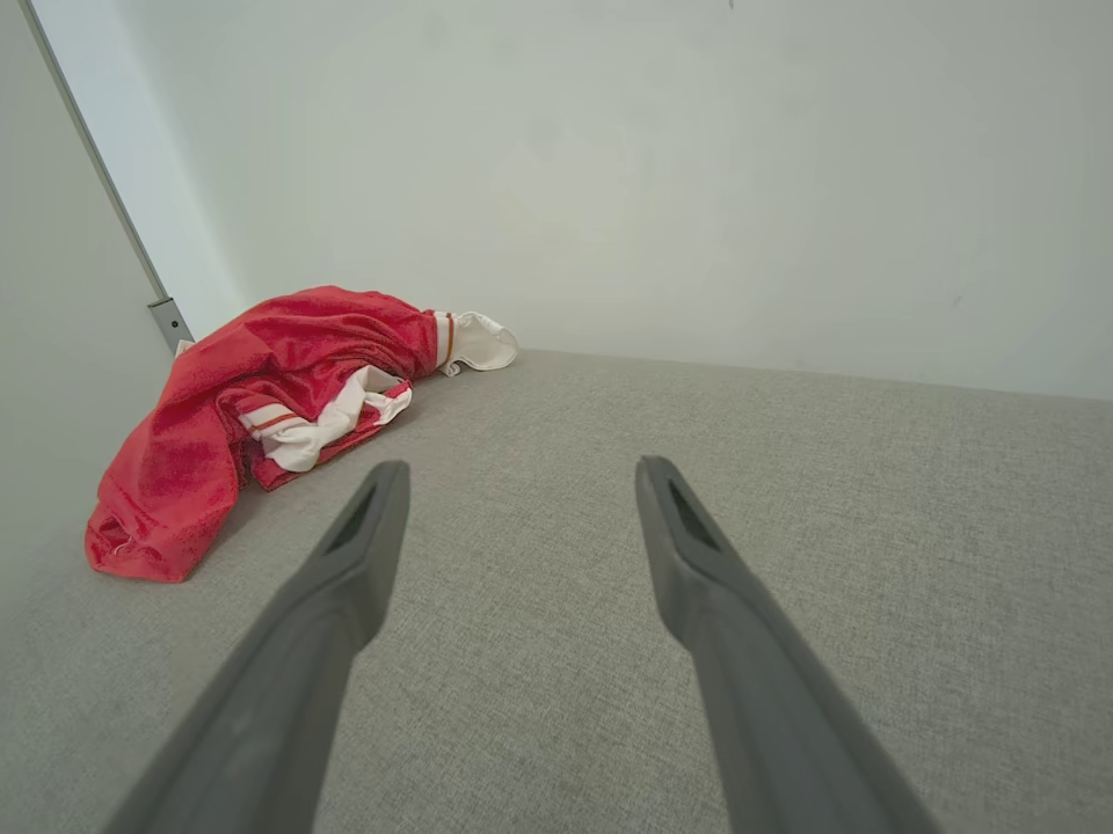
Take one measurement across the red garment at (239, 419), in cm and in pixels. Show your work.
Real span: about 26.8 cm
Edge pixels: (86, 548), (386, 296)
Span in pixels = sqrt((386 - 86)^2 + (548 - 296)^2) = 392 px
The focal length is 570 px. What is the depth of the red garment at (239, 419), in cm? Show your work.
Depth = focal length * real span / span in pixels = 570 * 26.8 / 392 = 39.0 cm
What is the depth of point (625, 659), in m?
0.21
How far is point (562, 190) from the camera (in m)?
0.63
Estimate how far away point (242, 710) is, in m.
0.06
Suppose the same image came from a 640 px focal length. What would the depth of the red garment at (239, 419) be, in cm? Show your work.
Depth = focal length * real span / span in pixels = 640 * 26.8 / 392 = 43.8 cm
